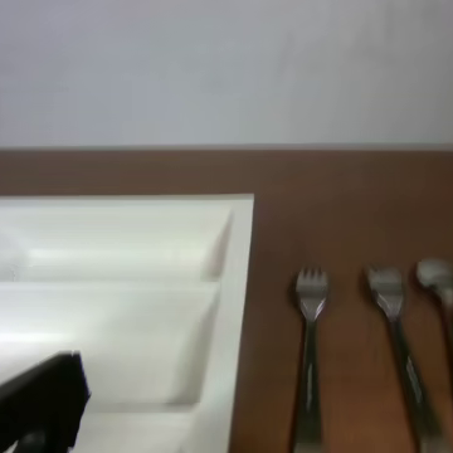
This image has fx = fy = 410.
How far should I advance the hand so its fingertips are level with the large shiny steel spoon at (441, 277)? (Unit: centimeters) 24.3 cm
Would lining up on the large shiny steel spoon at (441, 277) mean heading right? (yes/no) yes
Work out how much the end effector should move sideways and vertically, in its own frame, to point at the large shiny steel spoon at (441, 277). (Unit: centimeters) right: 14.5 cm / down: 12.3 cm
